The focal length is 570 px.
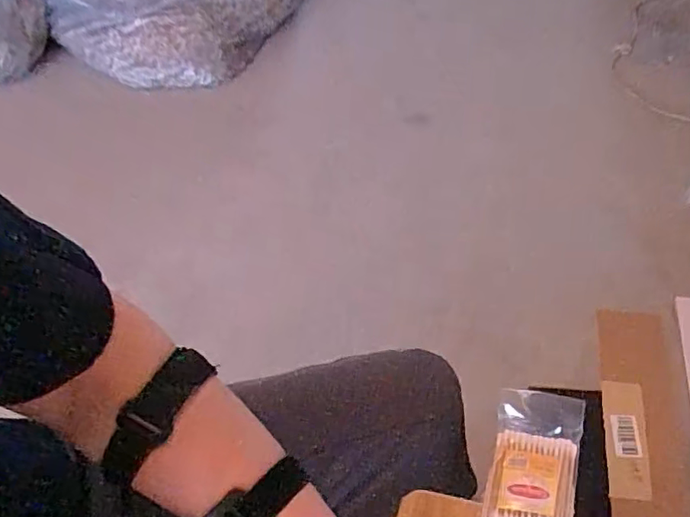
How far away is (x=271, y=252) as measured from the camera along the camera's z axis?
1.582 m

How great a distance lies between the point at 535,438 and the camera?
419 mm

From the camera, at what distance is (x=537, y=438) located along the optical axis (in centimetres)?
41.9

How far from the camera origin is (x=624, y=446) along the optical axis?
65.5 cm

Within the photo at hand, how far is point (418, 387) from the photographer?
54.4 cm

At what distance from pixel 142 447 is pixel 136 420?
1.6 centimetres

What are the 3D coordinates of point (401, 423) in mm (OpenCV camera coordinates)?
(54, 156, 522)

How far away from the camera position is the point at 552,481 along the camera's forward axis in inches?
15.32

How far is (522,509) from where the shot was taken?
1.255ft

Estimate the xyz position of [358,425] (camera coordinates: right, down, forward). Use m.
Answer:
(0.014, 0.155, 0.516)

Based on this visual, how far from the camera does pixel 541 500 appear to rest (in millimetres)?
384

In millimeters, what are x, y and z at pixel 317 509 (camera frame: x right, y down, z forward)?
(-16, 155, 342)

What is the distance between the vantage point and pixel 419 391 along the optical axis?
541 mm
